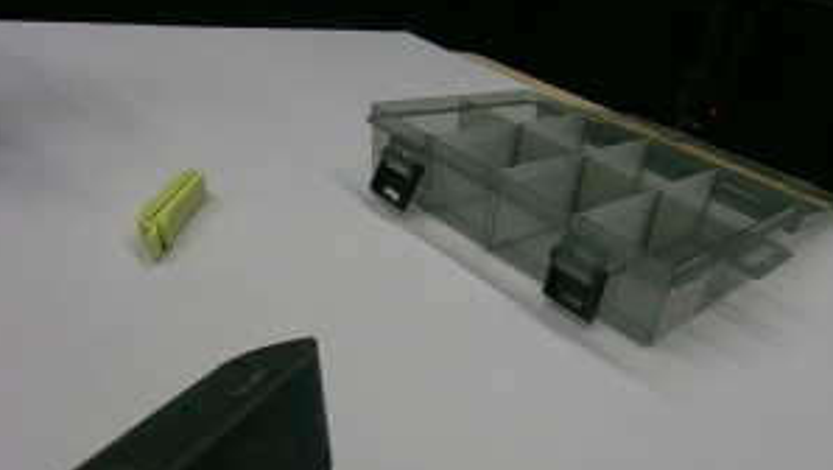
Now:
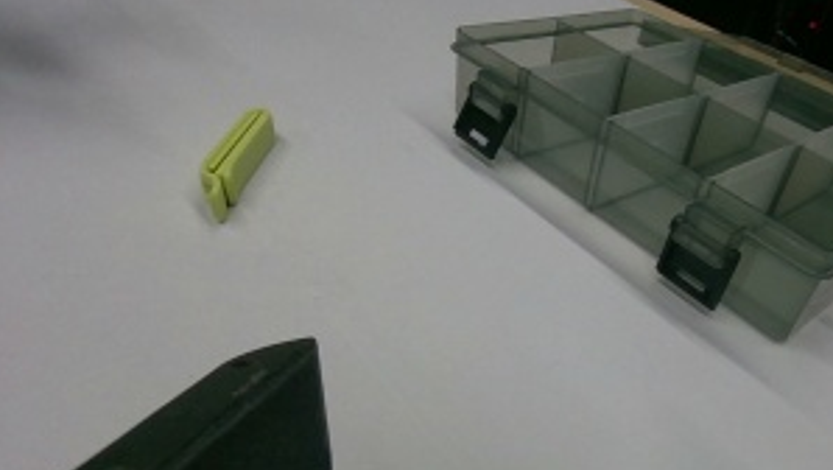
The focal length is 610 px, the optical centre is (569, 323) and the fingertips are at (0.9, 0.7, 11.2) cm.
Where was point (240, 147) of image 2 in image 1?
[175, 200]
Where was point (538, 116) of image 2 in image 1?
[443, 173]
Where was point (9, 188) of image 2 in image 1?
out of view
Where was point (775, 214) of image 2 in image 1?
[648, 249]
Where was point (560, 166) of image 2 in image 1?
[464, 216]
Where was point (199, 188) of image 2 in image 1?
[137, 234]
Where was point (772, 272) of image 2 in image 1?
[635, 288]
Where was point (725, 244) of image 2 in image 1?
[594, 265]
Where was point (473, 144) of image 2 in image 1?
[388, 199]
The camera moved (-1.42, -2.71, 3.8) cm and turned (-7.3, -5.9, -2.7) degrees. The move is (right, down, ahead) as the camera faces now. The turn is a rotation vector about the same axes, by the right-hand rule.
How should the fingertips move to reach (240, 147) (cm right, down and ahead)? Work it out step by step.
In image 1: (175, 200)
Lens distortion: small
Without the rotation = (175, 200) rotated by (7.3, 5.9, 2.7) degrees = (255, 110)
Shift in y = 110 - 147 = -37 px
Pixels from centre = 110 - 323 = -213 px
Depth = (focal length * move down - pixels from centre * move ahead) / shift = (610 * (-2.71) - (-213) * 3.8) / (-37) = (-1653.1 - (-809.4)) / (-37) = -843.7 / (-37) = 22.8 cm
Right of the camera = (x - centre x) * depth / focal length = (240 - 569) * 22.8 / 610 = -12.3 cm
Down from the camera = (y - centre y) * depth / focal length = (147 - 323) * 22.8 / 610 = -6.6 cm
Offset = (right, down, depth) - fingertips = (-12.3, -6.6, 22.8) - (0.9, 0.7, 11.2) = (-13.2, -7.3, 11.6) cm
Would closing now pinch that exact spot? no
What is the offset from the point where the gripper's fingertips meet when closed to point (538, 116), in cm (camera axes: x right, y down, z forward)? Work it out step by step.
In image 1: (443, 173)
Lens distortion: small
Without the rotation = (443, 173) rotated by (7.3, 5.9, 2.7) degrees = (513, 86)
Shift in y = 86 - 116 = -30 px
Pixels from centre = 86 - 323 = -237 px
Depth = (focal length * move down - pixels from centre * move ahead) / shift = (610 * (-2.71) - (-237) * 3.8) / (-30) = (-1653.1 - (-900.6)) / (-30) = -752.5 / (-30) = 25.1 cm
Right of the camera = (x - centre x) * depth / focal length = (538 - 569) * 25.1 / 610 = -1.3 cm
Down from the camera = (y - centre y) * depth / focal length = (116 - 323) * 25.1 / 610 = -8.5 cm
Offset = (right, down, depth) - fingertips = (-1.3, -8.5, 25.1) - (0.9, 0.7, 11.2) = (-2.2, -9.2, 13.9) cm
Would closing now pinch that exact spot? no
